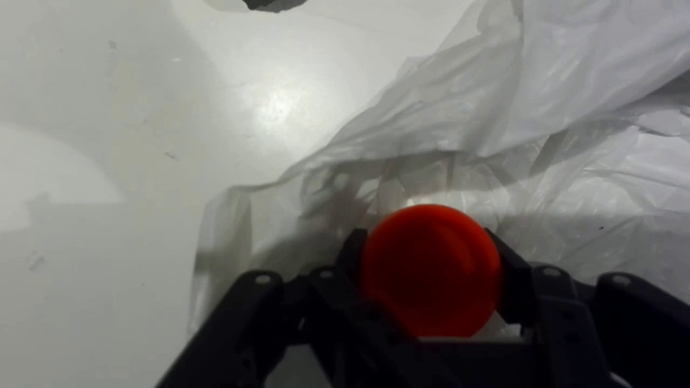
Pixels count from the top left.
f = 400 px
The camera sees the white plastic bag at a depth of 17 cm.
